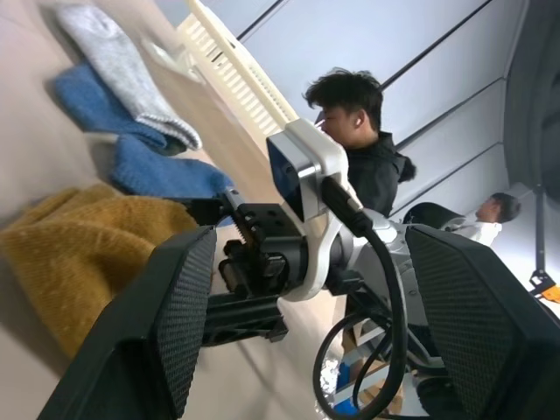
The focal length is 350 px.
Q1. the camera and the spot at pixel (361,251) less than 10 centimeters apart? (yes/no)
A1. No.

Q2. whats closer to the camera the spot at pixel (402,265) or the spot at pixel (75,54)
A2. spot at pixel (402,265)

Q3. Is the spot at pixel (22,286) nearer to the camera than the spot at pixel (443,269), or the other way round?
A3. spot at pixel (443,269)

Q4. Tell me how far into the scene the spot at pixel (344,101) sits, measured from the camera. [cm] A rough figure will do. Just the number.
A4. 97

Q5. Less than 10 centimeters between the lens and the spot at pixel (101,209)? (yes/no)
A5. No.

